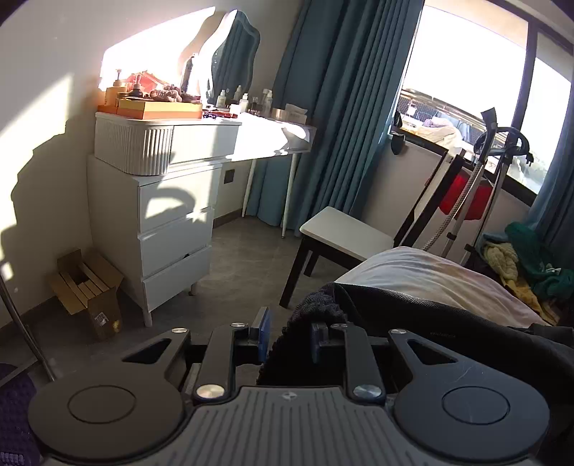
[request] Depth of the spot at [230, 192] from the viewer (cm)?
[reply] 174.9cm
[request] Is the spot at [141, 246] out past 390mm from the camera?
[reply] yes
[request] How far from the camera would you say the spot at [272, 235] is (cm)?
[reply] 189.3cm
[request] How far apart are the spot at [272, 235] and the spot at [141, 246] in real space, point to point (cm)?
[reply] 119.3cm
